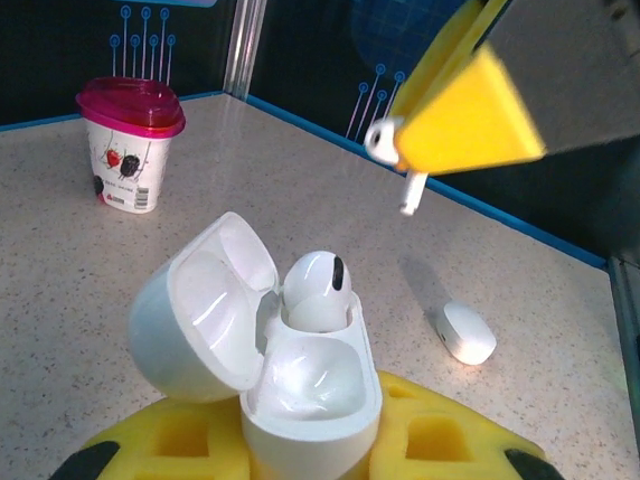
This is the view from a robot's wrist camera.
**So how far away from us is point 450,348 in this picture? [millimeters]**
389 mm

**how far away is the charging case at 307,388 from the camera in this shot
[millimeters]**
64 mm

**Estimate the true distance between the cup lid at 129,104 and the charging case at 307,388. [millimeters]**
377 mm

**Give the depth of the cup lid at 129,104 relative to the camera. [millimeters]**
373 mm

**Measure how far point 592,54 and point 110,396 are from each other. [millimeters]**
294 mm

